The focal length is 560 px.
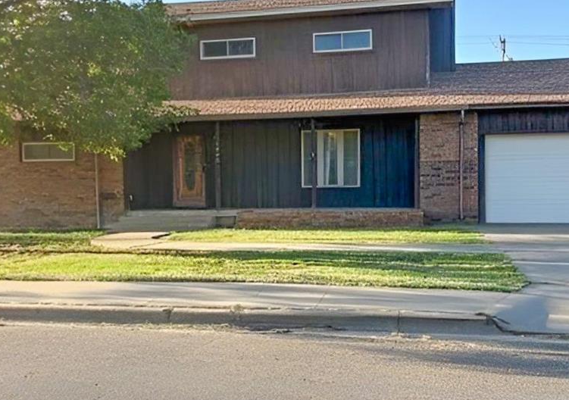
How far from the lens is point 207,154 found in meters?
16.2

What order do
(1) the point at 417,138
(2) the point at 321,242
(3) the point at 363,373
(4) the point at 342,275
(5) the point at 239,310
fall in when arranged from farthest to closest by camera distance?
(1) the point at 417,138 > (2) the point at 321,242 > (4) the point at 342,275 > (5) the point at 239,310 > (3) the point at 363,373

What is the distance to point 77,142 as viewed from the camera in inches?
477

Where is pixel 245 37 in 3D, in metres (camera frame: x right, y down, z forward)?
(-1.19, -4.90, 16.84)

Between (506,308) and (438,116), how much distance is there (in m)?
8.81

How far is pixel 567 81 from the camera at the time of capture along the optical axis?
1533 centimetres

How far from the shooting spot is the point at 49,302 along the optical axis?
6.66 m

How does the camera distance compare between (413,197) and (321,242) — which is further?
(413,197)

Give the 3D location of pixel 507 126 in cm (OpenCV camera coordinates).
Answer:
(553, -184, 1407)

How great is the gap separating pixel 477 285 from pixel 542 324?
143 centimetres

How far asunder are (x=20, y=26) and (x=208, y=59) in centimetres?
792

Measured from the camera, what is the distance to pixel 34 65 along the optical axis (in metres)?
9.32

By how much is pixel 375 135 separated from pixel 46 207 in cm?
954

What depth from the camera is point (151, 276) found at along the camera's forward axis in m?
7.92

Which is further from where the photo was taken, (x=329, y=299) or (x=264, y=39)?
(x=264, y=39)

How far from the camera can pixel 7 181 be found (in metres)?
16.2

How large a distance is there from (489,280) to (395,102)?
25.8 ft

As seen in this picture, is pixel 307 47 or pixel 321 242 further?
pixel 307 47

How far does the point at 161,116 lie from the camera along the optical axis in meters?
13.5

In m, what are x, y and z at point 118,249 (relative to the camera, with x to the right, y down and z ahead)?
(-3.27, 0.97, 11.05)

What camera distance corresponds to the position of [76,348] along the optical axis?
5.26 metres

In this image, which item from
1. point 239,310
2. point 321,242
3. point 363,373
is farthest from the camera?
point 321,242

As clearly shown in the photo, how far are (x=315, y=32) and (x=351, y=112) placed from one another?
11.9ft
